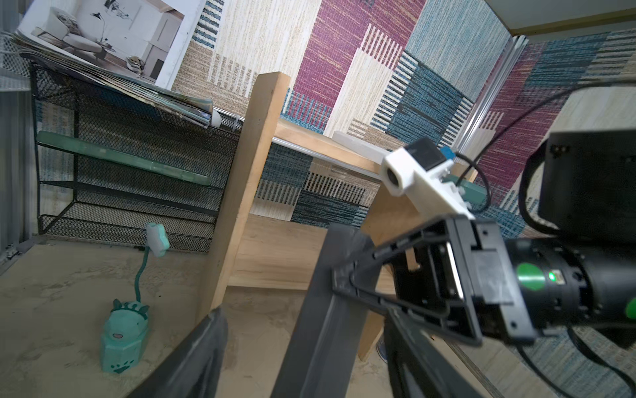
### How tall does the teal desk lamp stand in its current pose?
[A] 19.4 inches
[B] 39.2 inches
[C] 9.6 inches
C

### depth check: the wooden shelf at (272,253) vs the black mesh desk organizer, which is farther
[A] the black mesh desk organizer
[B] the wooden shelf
A

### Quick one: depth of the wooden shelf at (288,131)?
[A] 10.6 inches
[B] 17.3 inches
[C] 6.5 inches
A

